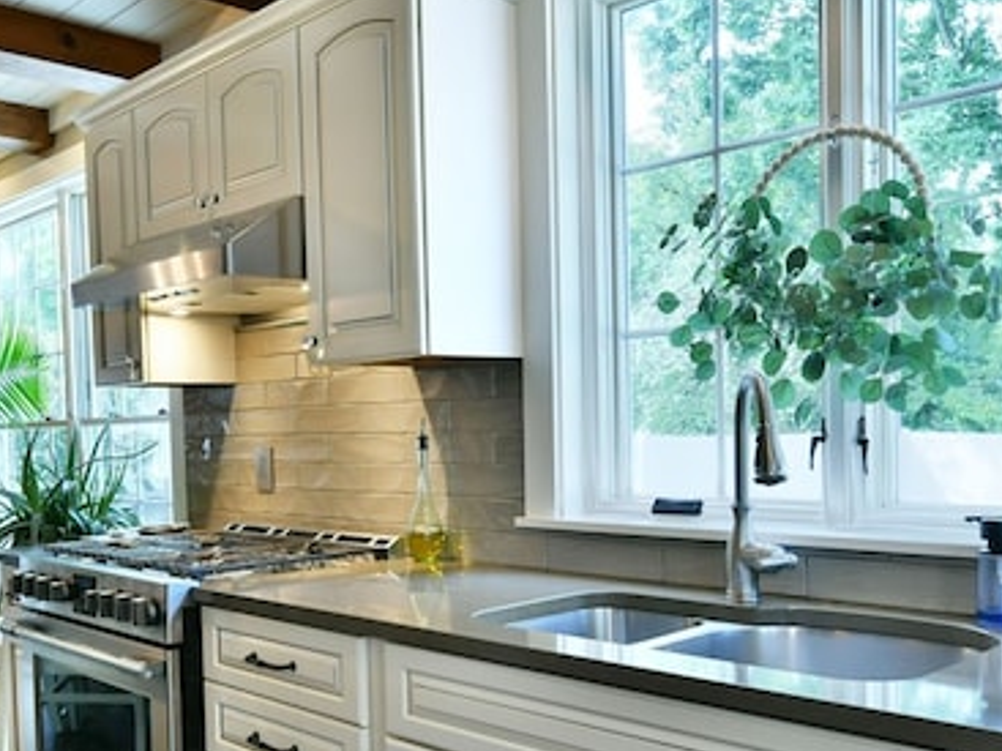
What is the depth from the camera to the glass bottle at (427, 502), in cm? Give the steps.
Edges: (423, 427), (423, 571)
Real size across the line of sight ≈ 34.0 cm
Size in the image = 571 - 427 = 144 px
Focal length ≈ 1090 px
Depth = focal length × real size / size in the image = 1090 × 34.0 / 144 = 257.4 cm
